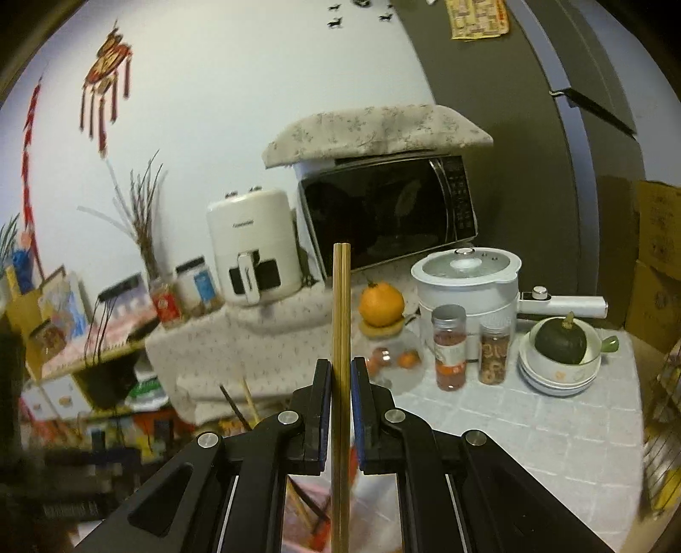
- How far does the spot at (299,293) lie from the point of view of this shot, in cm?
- 68.1 cm
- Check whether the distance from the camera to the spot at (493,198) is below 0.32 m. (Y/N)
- N
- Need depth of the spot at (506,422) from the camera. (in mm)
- 316 mm
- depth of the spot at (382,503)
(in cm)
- 26.1 cm
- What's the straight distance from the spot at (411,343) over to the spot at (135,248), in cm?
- 99.6 cm
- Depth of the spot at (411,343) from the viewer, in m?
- 0.474 m
